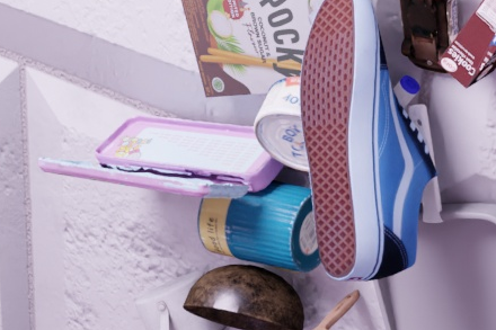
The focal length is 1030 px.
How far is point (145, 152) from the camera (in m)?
0.96
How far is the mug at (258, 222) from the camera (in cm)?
100.1
